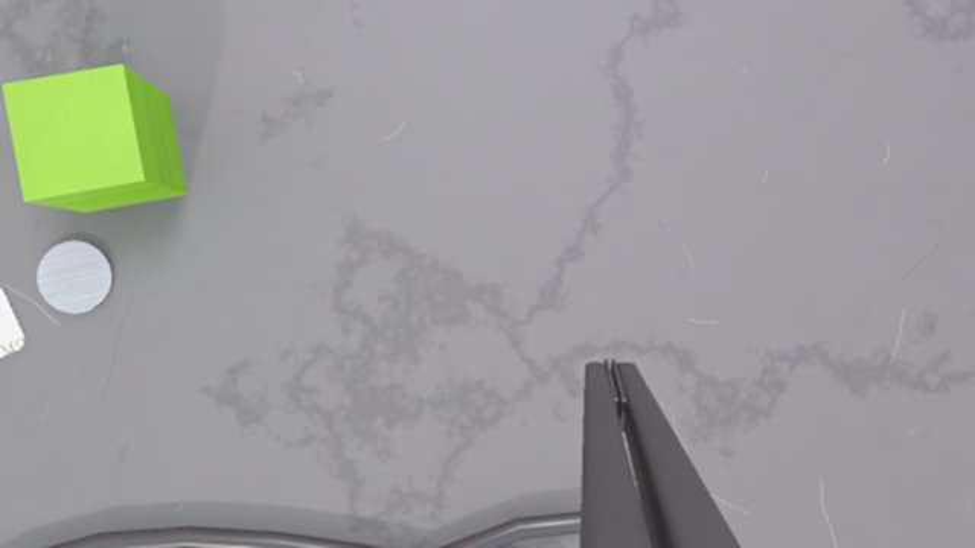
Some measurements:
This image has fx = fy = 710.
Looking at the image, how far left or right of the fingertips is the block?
Left: 13.3 cm.
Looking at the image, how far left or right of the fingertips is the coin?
Left: 15.5 cm.
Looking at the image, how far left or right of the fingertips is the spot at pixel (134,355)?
Left: 13.8 cm.
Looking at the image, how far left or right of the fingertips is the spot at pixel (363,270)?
Left: 6.6 cm.
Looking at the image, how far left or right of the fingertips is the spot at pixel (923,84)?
Right: 12.0 cm.
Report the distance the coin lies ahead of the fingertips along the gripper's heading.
8.7 cm.
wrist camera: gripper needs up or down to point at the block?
Up.
